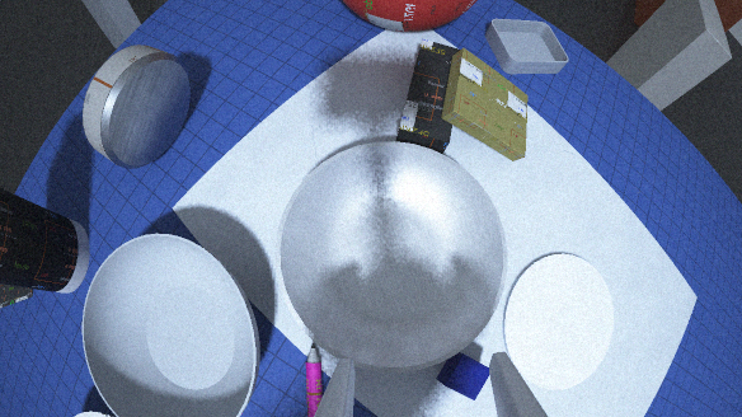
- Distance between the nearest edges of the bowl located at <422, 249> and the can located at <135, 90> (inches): 4.7
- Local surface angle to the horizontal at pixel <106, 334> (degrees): 65
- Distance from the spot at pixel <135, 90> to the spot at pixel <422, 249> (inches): 8.5
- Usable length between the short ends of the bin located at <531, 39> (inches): 2.7
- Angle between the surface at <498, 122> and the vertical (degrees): 67
